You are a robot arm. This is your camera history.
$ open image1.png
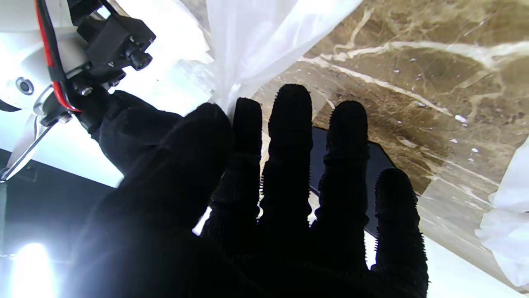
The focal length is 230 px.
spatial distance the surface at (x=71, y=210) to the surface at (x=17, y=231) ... 44.5 cm
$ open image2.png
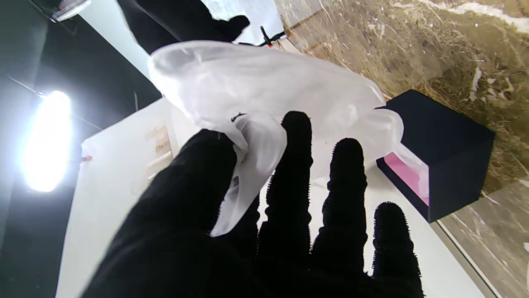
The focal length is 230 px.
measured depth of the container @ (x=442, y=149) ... 24.0 cm
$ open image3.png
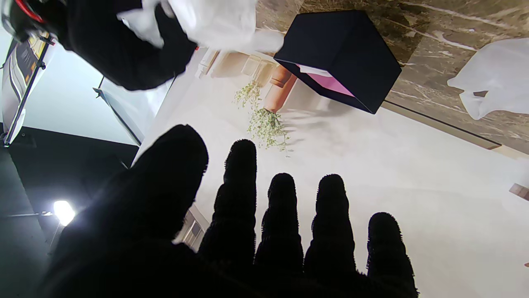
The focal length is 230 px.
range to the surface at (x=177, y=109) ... 109.1 cm
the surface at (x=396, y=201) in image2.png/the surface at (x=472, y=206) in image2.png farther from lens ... the surface at (x=396, y=201) in image2.png
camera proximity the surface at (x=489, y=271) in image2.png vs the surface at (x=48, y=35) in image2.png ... the surface at (x=489, y=271) in image2.png
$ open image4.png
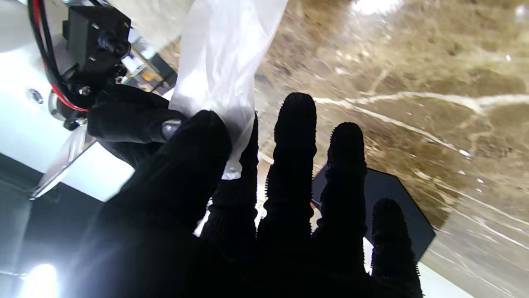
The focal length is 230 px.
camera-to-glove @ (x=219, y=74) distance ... 10.5 cm
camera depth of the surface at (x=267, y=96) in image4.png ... 34.5 cm
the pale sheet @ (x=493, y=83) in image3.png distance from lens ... 20.4 cm
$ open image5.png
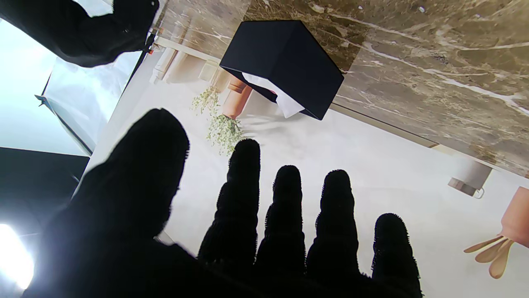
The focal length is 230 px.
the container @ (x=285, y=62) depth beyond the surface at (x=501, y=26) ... 12.4 cm
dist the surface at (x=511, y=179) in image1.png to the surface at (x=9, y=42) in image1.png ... 34.8 cm
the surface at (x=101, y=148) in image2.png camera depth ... 139.3 cm
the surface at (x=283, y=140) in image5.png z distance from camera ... 66.6 cm
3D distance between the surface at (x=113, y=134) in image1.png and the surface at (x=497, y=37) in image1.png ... 22.6 cm
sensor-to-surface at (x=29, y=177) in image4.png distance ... 235.1 cm
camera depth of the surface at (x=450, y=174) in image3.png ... 47.9 cm
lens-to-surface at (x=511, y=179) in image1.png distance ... 14.4 cm
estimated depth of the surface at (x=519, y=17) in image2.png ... 15.9 cm
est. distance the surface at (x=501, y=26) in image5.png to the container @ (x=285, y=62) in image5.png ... 17.9 cm
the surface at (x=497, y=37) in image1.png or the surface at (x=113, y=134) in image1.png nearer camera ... the surface at (x=497, y=37) in image1.png
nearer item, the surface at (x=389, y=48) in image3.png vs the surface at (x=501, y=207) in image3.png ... the surface at (x=389, y=48) in image3.png
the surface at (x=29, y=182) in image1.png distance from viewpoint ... 234.7 cm
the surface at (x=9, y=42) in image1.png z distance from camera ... 15.0 cm
